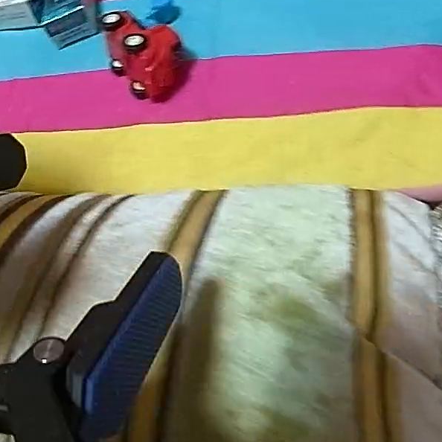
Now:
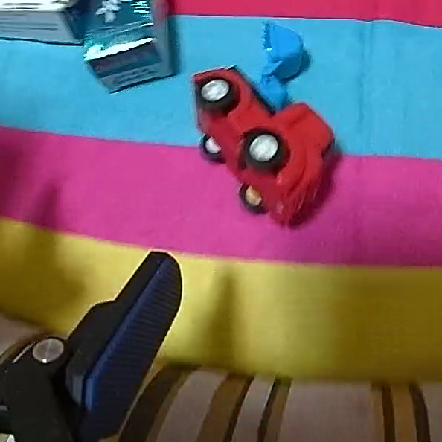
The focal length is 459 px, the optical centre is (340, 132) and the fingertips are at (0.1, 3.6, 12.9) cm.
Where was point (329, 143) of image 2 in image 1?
[177, 42]
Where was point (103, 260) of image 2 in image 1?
[46, 142]
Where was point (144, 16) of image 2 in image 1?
out of view
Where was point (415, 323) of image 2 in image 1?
[238, 151]
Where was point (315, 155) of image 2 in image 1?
[166, 47]
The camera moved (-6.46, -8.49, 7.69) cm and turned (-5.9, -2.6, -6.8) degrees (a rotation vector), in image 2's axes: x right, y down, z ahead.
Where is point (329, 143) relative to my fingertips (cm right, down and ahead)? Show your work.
Match in image 1: (177, 42)
Lens distortion: significant, but it mostly cancels in the depth
With the camera's turn undone = (177, 42) rotated by (5.9, 2.6, 6.8) degrees = (211, -24)
Parallax in y = -24 - 143 = -167 px
Pixels from centre = -24 - 132 = -156 px
Depth = (focal length · move down - pixels from centre · move ahead) / parallax = (459 · (-8.49) - (-156) · 7.69) / (-167) = (-3896.91 - (-1199.64)) / (-167) = -2697.27 / (-167) = 16.2 cm
Right of the camera = (x - centre x) · depth / focal length = (329 - 340) · 16.2 / 459 = -0.4 cm
Down from the camera = (y - centre y) · depth / focal length = (143 - 132) · 16.2 / 459 = 0.4 cm
Offset = (right, down, depth) - fingertips = (-0.4, 0.4, 16.2) - (0.1, 3.6, 12.9) = (-0.5, -3.2, 3.3) cm
Would closing now pinch that exact spot? no
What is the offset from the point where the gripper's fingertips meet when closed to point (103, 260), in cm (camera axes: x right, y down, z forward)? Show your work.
Match in image 1: (46, 142)
Lens distortion: too large to triangulate
Estimated depth ≈ 15.2 cm
Right of the camera ≈ -9.0 cm
Down from the camera ≈ 4.8 cm
Offset = (right, down, depth) - fingertips = (-9.0, 4.8, 15.2) - (0.1, 3.6, 12.9) = (-9.1, 1.2, 2.3) cm
Would closing now pinch that exact spot? no
